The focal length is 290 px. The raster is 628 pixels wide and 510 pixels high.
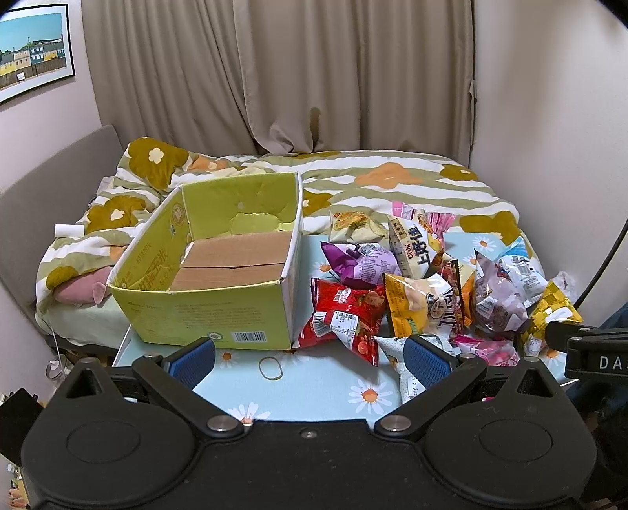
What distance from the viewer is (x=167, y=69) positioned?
1.143 meters

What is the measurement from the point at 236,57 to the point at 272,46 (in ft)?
0.612

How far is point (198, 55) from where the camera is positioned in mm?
1111

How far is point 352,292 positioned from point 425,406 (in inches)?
10.57

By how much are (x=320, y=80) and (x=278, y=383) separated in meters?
1.368

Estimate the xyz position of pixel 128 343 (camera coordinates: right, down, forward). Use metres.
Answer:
(-0.260, 0.101, 0.353)

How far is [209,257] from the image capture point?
529mm

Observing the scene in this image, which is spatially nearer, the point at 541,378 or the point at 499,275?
the point at 541,378

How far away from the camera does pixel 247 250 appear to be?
534mm

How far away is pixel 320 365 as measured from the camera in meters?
0.357

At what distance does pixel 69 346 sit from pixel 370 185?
138.5 centimetres

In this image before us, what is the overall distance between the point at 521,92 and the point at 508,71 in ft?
0.464

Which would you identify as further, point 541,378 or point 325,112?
point 325,112

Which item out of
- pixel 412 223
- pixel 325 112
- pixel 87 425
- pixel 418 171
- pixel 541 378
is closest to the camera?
pixel 87 425

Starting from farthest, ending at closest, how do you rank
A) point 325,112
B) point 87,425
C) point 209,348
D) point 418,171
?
point 325,112, point 418,171, point 209,348, point 87,425

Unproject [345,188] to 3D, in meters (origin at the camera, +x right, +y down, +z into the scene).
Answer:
(0.141, -0.327, 1.096)

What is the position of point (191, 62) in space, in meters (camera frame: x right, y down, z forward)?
(-0.615, -1.095, 1.139)

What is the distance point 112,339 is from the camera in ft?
2.653

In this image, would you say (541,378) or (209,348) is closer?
(541,378)

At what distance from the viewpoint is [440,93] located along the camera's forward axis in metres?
1.227

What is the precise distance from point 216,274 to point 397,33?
1.442 metres

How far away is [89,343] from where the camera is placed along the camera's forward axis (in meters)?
0.832

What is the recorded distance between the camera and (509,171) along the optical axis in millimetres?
1050
